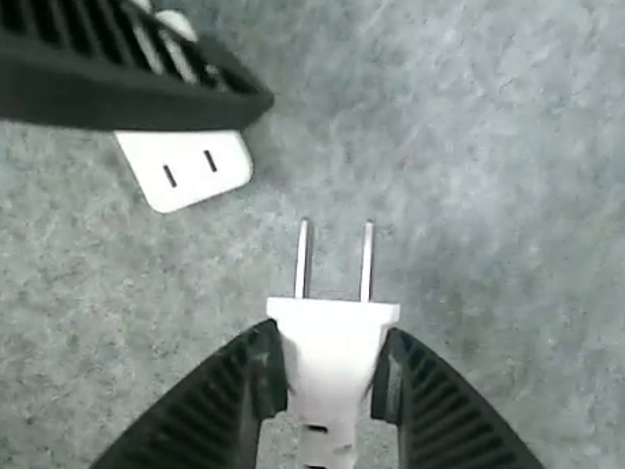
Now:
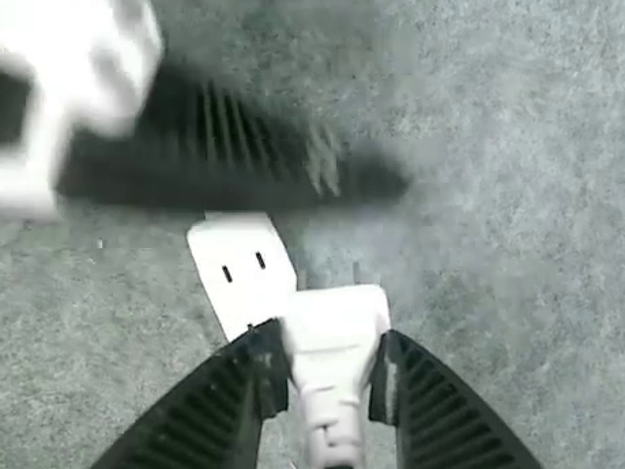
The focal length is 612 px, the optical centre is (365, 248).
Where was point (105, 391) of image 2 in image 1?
[2, 248]
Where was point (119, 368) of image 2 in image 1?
[17, 221]
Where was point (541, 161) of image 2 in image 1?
out of view
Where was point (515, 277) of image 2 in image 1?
[503, 138]
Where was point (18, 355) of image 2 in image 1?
out of view
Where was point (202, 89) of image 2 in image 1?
on the gripper
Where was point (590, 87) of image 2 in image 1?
out of view
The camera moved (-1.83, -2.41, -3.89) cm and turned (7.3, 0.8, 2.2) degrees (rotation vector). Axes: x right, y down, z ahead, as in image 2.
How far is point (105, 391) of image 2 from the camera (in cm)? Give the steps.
Same point in image 1: (2, 248)
Lens distortion: small
Corrected for the turn = (2, 248) rotated by (-7.3, -0.8, -2.2) degrees = (-11, 341)
Parallax in x = -11 - 105 = -116 px
Pixels from centre = -11 - 365 = -376 px
Depth = (focal length × move right - pixels from centre × move ahead) / parallax = (612 × (-1.83) - (-376) × (-3.89)) / (-116) = (-1119.96 - 1462.64) / (-116) = -2582.6 / (-116) = 22.3 cm
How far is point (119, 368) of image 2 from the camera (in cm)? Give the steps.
Same point in image 1: (17, 221)
Lens distortion: small
Corrected for the turn = (17, 221) rotated by (-7.3, -0.8, -2.2) degrees = (5, 313)
Parallax in x = 5 - 119 = -114 px
Pixels from centre = 5 - 365 = -360 px
Depth = (focal length × move right - pixels from centre × move ahead) / parallax = (612 × (-1.83) - (-360) × (-3.89)) / (-114) = (-1119.96 - 1400.4) / (-114) = -2520.36 / (-114) = 22.1 cm
